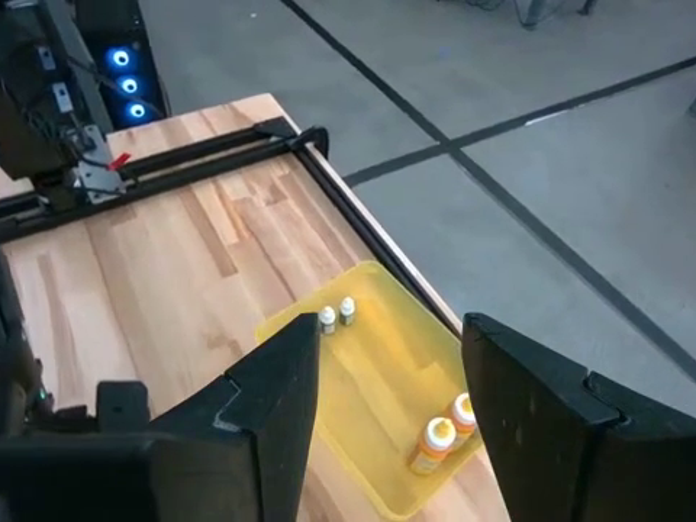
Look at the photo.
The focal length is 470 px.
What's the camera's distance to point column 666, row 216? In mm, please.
2086 millimeters
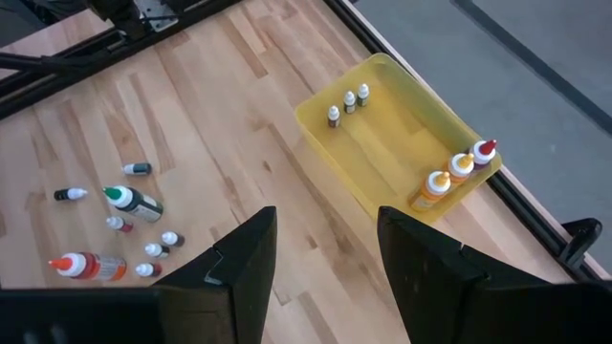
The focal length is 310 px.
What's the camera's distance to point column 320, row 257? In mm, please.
457 millimeters
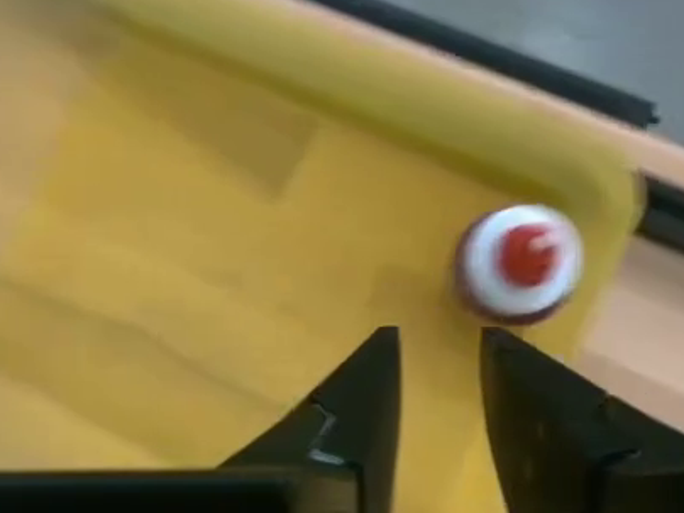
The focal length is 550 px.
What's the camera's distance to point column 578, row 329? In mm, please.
207 millimeters
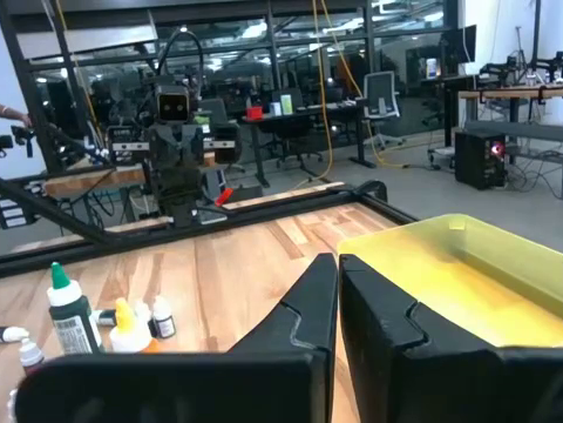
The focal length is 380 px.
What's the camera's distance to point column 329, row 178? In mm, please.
4673 millimeters
